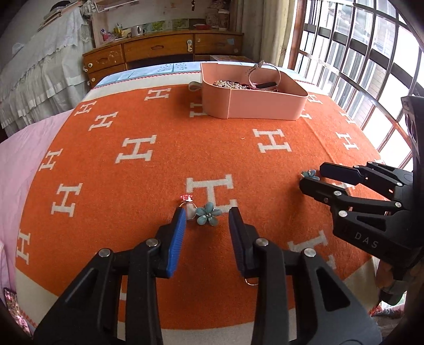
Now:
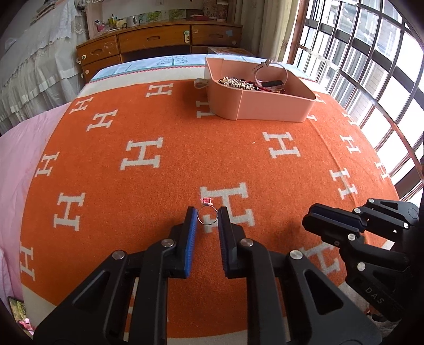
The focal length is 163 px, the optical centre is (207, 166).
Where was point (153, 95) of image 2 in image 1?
[151, 99]
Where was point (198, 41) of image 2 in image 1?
[200, 50]
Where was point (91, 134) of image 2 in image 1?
[92, 133]
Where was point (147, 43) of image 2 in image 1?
[151, 52]
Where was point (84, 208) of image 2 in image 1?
[80, 196]
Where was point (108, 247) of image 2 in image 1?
[97, 231]
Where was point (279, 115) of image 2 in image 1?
[270, 113]
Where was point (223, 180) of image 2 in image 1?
[209, 172]
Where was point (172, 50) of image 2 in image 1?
[175, 59]
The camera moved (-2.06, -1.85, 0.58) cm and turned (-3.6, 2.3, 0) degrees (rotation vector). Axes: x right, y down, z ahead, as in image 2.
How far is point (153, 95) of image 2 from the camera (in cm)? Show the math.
In image 1: (151, 99)
Lens distortion: too large to triangulate
Estimated depth ~ 25.0 cm
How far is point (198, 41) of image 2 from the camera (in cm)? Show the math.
In image 1: (200, 50)
Lens distortion: too large to triangulate
Estimated depth ~ 86.3 cm
